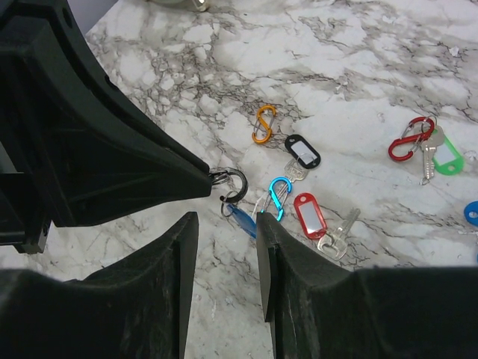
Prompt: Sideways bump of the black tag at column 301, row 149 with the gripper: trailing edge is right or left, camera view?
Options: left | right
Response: left

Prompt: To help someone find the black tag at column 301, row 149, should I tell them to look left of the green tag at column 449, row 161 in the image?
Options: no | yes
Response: yes

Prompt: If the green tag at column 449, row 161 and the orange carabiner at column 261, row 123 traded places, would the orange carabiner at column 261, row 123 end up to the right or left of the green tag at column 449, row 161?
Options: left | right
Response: right

